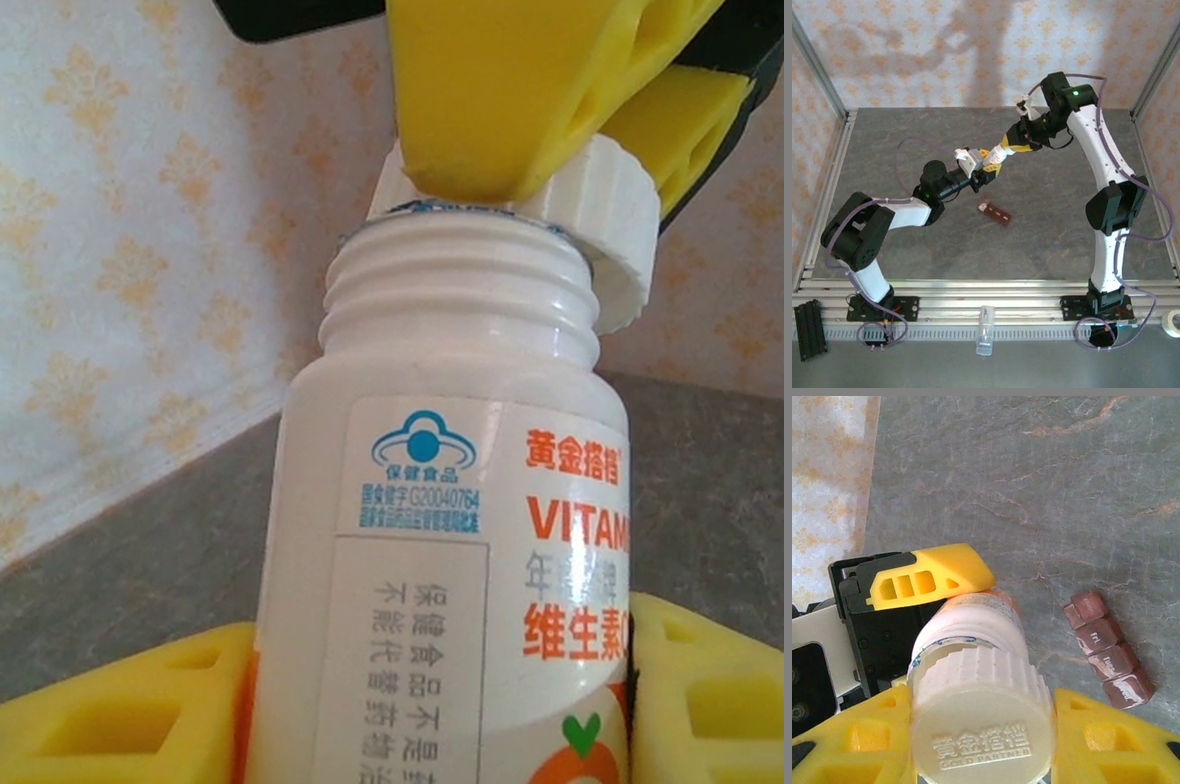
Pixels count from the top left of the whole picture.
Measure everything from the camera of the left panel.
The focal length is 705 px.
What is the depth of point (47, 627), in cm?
40.9
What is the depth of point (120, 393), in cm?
52.0
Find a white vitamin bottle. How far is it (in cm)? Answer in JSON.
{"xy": [465, 474], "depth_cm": 6.6}
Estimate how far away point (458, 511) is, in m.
0.065
